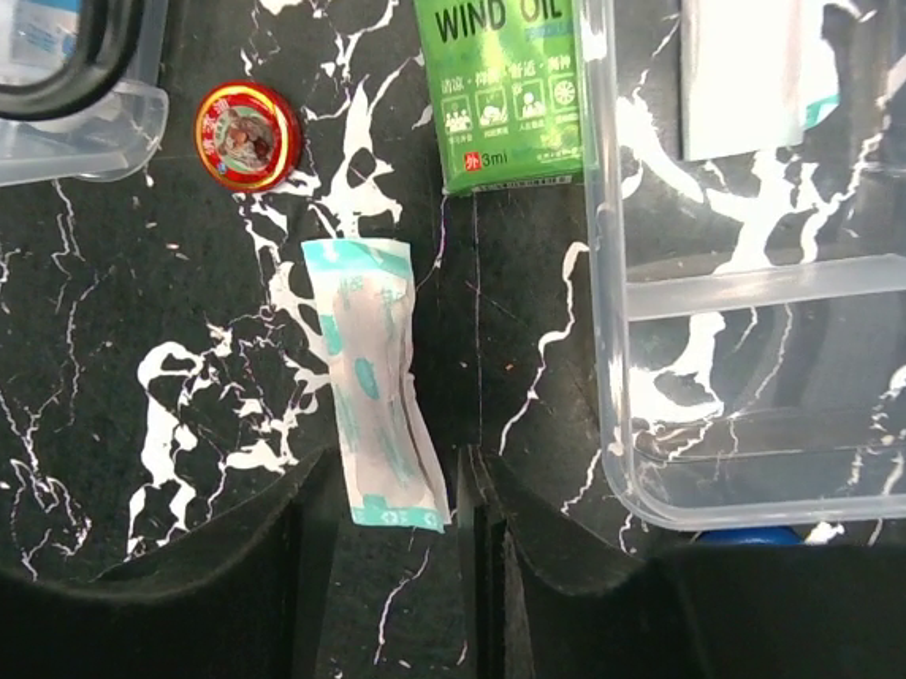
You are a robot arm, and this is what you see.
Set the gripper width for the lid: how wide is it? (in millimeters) roughly 26 millimetres
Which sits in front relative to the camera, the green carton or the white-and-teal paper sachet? the green carton
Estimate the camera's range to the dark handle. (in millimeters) roughly 87 millimetres
